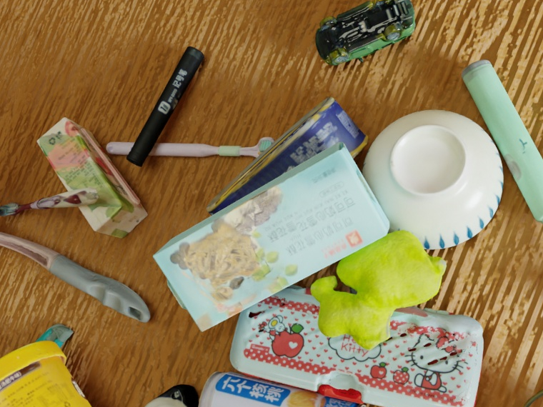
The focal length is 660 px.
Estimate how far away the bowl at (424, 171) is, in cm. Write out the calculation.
Opposite edges: (362, 172), (503, 172)
Actual span ≈ 11.5 cm
Apparent span = 503 − 362 = 141 px
Depth = focal length × actual span / apparent span = 660 × 11.5 / 141 = 53.8 cm
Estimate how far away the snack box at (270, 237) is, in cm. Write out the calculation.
Opposite edges: (171, 292), (368, 184)
Actual span ≈ 17.7 cm
Apparent span = √((368 − 171)² + (292 − 184)²) = 225 px
Depth = focal length × actual span / apparent span = 660 × 17.7 / 225 = 51.9 cm
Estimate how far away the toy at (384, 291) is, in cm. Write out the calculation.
Opposite edges: (323, 334), (422, 244)
Actual span ≈ 10.3 cm
Apparent span = √((422 − 323)² + (334 − 244)²) = 134 px
Depth = focal length × actual span / apparent span = 660 × 10.3 / 134 = 50.7 cm
